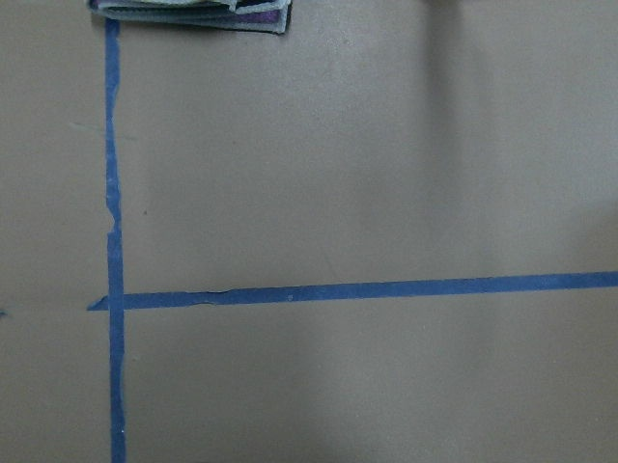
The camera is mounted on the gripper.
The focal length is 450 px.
### How far off is the spot at column 109, row 205 from whoever took this picture?
0.295 m

### Checking: how far is the spot at column 198, row 208 from my camera right now?
0.295 m

### Where along the depth axis is the spot at column 462, row 250, counting from the camera?
0.291 m

### Estimate depth: the spot at column 127, row 98.
0.298 m

### How much is the distance from the spot at column 127, row 98 to the spot at column 42, row 304?
0.147 m

